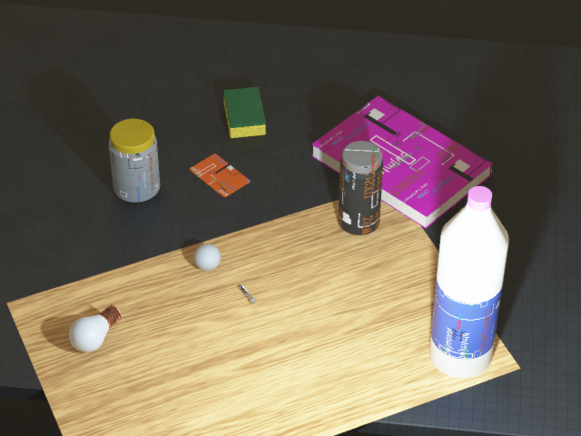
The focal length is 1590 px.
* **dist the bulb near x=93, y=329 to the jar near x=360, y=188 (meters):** 0.4
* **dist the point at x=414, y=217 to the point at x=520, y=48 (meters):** 0.5
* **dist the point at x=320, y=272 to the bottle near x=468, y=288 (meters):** 0.3
